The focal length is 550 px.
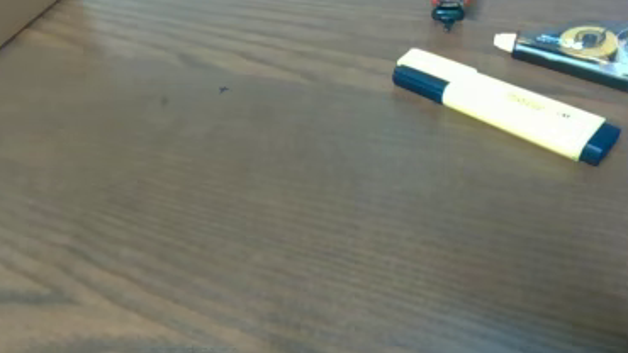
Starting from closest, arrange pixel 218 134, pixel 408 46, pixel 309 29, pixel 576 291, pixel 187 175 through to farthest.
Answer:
pixel 576 291 < pixel 187 175 < pixel 218 134 < pixel 408 46 < pixel 309 29

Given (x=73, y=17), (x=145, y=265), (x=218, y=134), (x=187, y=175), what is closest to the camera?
(x=145, y=265)

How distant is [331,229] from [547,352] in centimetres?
10.3

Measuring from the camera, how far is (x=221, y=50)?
1.247 feet

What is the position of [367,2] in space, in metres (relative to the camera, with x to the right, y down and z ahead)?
(0.036, -0.122, 0.405)

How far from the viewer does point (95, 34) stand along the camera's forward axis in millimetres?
409

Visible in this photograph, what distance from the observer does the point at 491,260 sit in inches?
9.92

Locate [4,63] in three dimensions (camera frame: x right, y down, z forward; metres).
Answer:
(-0.234, -0.086, 0.396)

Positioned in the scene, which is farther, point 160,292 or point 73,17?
point 73,17

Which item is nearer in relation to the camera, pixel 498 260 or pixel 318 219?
pixel 498 260

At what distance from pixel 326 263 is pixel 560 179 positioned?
0.398ft

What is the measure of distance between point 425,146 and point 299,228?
83mm

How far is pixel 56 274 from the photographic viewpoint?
0.853ft

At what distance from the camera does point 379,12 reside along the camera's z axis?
39.5cm

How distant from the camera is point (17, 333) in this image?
237 millimetres

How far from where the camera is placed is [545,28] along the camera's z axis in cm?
36.6

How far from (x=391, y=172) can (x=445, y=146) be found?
3.3cm

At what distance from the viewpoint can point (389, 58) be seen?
0.358 meters

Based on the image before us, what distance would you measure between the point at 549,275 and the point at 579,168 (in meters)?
0.067

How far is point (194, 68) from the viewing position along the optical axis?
1.210ft

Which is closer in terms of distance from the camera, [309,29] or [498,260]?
[498,260]

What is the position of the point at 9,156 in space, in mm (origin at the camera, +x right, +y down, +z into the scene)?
(-189, -13, 322)

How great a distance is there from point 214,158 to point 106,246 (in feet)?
0.256
